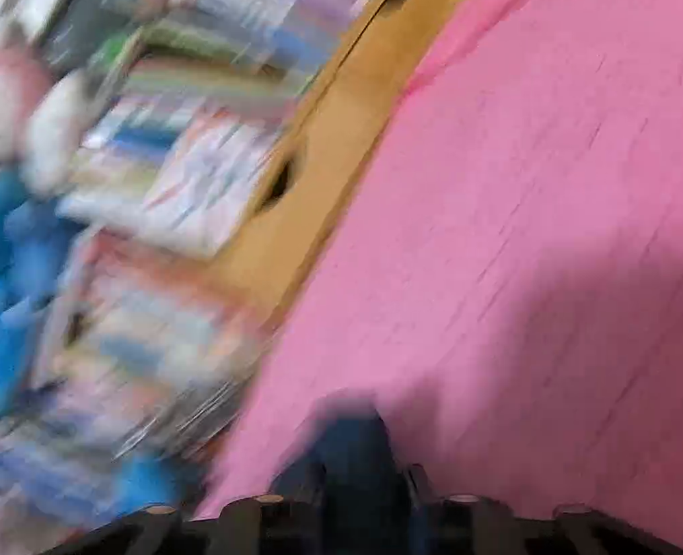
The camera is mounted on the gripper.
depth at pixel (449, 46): 38.6 cm
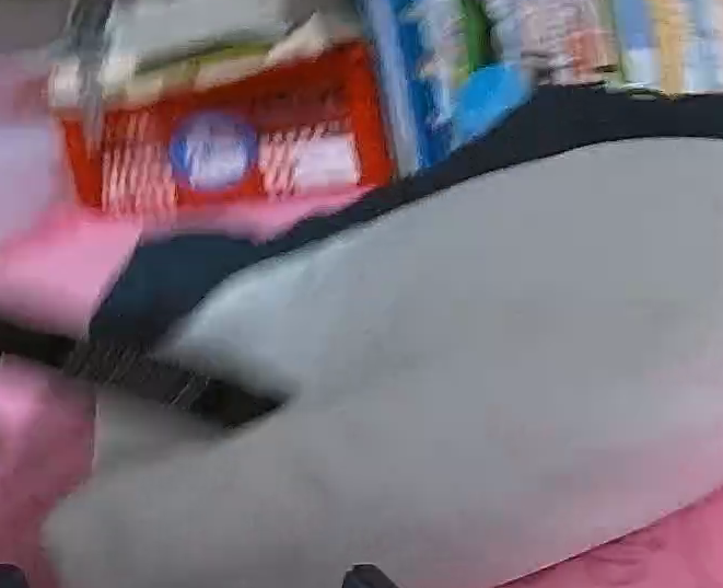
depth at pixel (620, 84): 69.8 cm
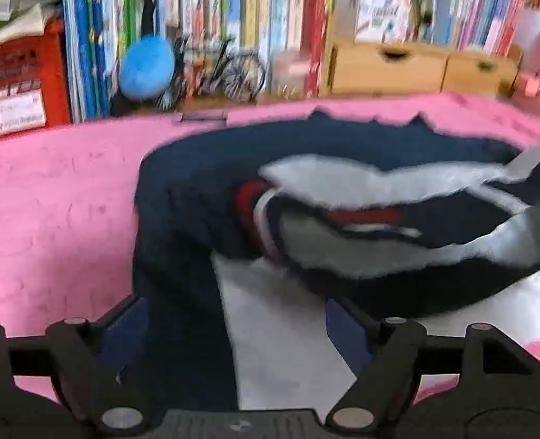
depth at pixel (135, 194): 32.3 cm
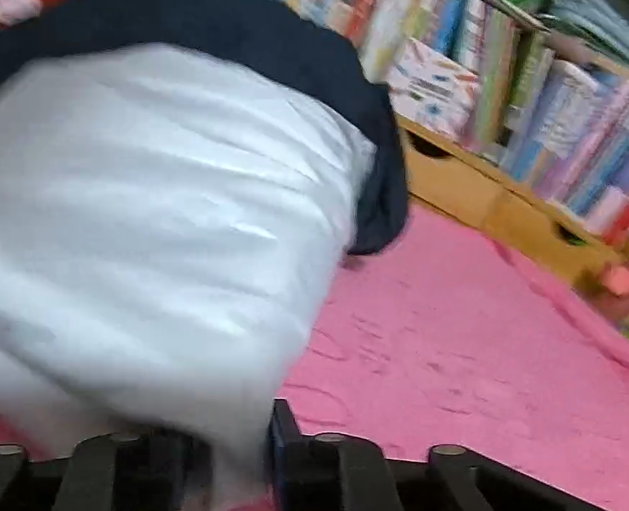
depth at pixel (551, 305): 58.3 cm
